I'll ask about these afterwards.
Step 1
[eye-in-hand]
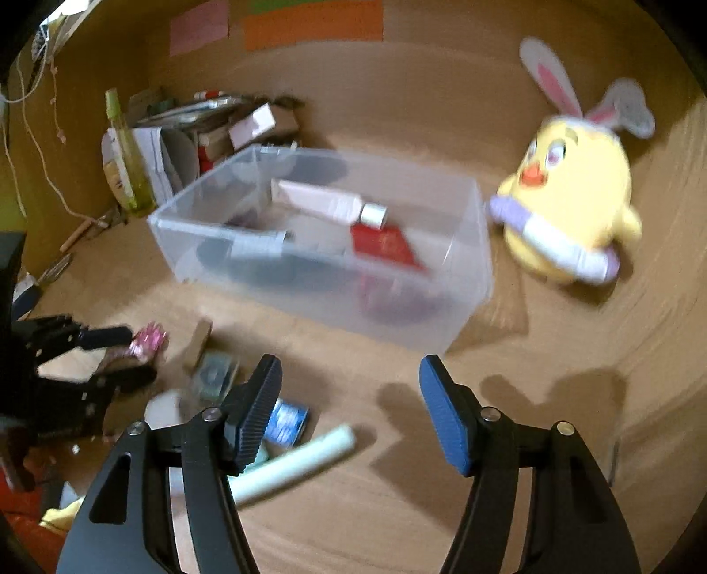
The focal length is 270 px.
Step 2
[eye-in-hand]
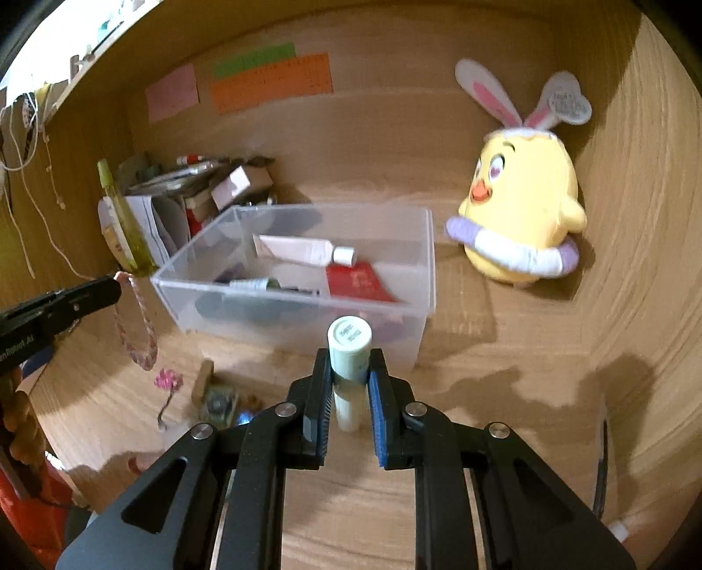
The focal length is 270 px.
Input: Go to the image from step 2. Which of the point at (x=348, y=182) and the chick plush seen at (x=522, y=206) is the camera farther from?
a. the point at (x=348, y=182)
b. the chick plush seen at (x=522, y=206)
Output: a. the point at (x=348, y=182)
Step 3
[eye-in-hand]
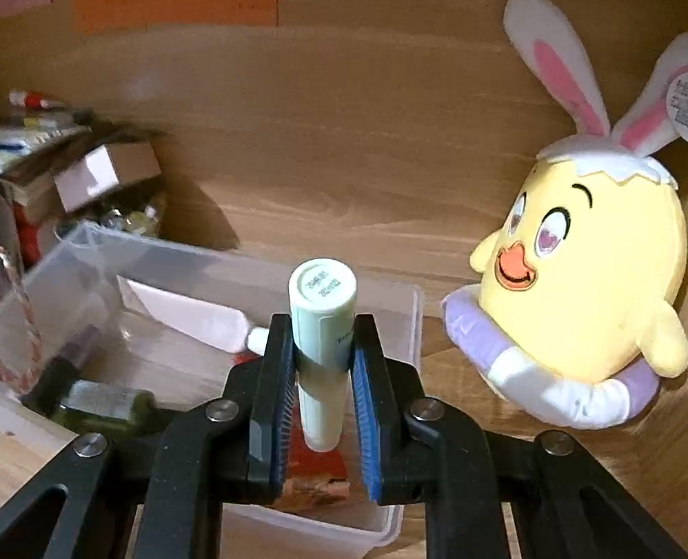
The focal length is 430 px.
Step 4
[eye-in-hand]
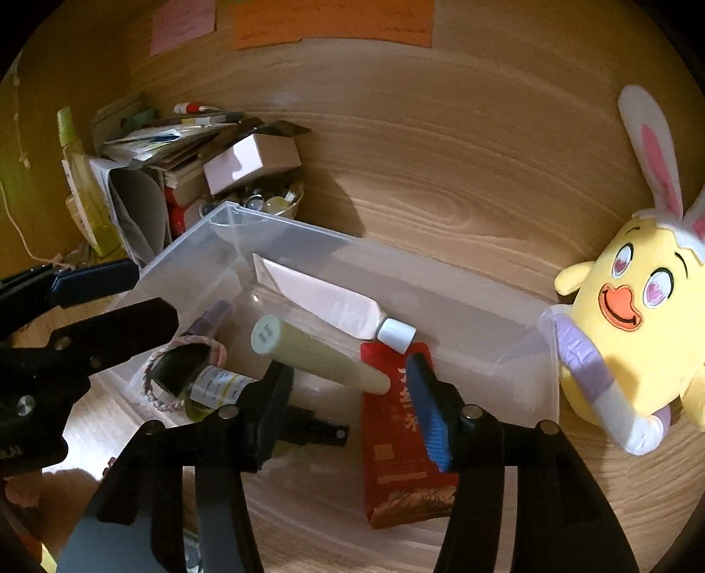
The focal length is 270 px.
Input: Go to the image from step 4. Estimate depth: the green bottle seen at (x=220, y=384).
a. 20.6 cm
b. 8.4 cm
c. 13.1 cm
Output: c. 13.1 cm
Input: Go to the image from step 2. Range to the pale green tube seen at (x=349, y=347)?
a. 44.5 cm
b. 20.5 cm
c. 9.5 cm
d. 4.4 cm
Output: c. 9.5 cm
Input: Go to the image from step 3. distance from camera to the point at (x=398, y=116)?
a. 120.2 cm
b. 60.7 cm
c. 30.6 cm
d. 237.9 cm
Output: c. 30.6 cm
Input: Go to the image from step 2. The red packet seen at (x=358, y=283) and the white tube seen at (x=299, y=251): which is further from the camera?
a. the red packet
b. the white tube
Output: b. the white tube
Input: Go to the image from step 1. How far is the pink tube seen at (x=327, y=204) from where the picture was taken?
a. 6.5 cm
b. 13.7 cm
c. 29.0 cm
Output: c. 29.0 cm
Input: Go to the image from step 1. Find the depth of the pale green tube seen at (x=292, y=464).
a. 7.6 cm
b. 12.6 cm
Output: b. 12.6 cm
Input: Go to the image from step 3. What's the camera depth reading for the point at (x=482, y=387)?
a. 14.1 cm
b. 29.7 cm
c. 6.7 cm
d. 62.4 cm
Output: b. 29.7 cm
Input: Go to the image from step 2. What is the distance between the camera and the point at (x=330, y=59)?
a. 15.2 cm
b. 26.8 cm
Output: b. 26.8 cm
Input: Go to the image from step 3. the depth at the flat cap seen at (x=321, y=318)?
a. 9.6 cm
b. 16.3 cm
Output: a. 9.6 cm
